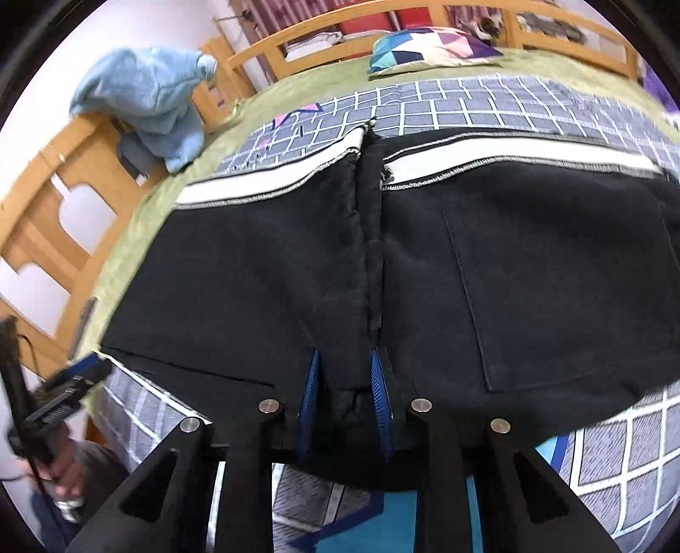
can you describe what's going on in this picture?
a gripper with two dark jaws is holding a black garment with a white waistband over a bed. the bed has a light wooden frame and a grey patterned cover, with a colorful pillow at the far end. a fuzzy light blue cloth hangs on the frame at the left, and a hand holding another device shows at the lower left.
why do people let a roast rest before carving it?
resting lets the juices settle back into the meat so less runs out when you cut it.
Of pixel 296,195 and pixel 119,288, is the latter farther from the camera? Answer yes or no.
yes
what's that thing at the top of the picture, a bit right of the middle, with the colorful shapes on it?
a pillow
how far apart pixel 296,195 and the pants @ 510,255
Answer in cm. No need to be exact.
Around 17 cm.
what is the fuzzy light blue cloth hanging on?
the wooden bed frame
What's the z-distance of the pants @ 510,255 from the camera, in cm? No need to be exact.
About 14 cm from the camera.
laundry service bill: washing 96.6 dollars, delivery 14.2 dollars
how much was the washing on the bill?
96.6 dollars
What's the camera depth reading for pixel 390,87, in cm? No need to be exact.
Roughly 39 cm.
